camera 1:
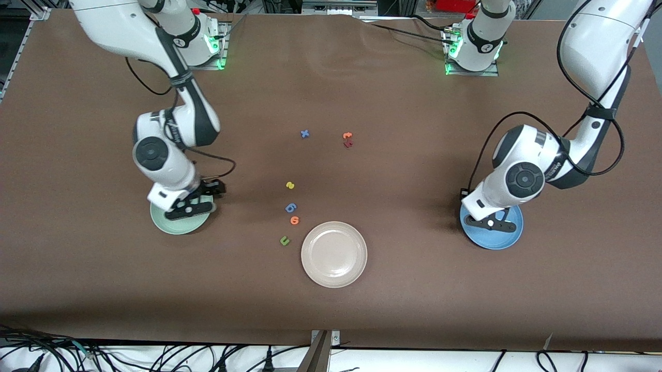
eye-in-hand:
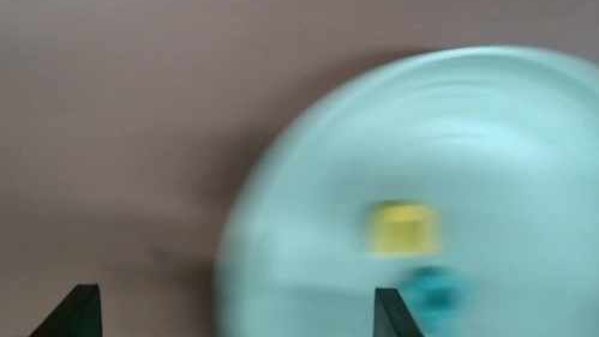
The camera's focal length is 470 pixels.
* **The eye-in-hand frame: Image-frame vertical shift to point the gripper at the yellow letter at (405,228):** Up
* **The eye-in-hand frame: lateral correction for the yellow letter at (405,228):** Right
